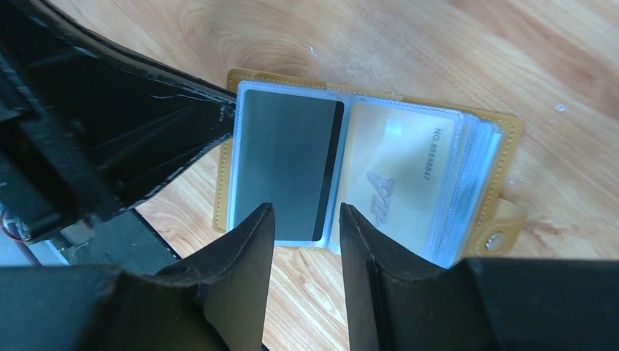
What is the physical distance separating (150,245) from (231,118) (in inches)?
6.95

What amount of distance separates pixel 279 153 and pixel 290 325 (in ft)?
0.46

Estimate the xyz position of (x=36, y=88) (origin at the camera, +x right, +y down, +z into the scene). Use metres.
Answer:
(-0.084, -0.026, 0.096)

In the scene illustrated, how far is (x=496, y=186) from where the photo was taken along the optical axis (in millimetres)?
159

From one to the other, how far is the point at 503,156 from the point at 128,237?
0.30m

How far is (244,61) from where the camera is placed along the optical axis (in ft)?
0.66

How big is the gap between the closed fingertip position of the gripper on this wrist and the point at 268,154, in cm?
3.8

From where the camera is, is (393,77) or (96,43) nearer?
(96,43)

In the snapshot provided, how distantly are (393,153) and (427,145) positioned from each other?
0.02 metres

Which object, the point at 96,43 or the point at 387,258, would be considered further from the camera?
the point at 96,43

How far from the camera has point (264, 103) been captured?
0.529 feet

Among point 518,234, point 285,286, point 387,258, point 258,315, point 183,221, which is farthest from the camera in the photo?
point 183,221

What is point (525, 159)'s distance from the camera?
153 millimetres

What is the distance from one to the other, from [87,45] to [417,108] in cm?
13.4

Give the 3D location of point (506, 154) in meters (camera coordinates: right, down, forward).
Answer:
(0.100, -0.010, 0.155)

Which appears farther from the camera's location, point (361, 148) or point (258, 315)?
point (361, 148)

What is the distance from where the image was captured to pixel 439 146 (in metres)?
0.15

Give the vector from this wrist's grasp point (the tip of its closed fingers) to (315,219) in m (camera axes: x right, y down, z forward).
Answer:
(0.012, 0.009, 0.039)

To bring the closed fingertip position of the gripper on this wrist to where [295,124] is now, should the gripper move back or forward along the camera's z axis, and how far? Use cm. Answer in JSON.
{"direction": "forward", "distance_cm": 1.9}

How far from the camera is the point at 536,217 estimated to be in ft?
0.52

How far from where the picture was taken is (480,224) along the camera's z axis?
6.29 inches

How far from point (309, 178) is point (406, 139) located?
58 mm

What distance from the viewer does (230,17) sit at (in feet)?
0.65

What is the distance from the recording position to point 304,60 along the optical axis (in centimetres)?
18.6

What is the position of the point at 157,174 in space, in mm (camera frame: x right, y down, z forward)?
(-68, 0, 143)

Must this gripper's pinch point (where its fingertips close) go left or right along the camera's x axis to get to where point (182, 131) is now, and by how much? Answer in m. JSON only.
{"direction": "left", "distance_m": 0.052}

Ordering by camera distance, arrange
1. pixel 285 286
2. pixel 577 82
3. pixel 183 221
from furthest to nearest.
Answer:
pixel 183 221
pixel 285 286
pixel 577 82
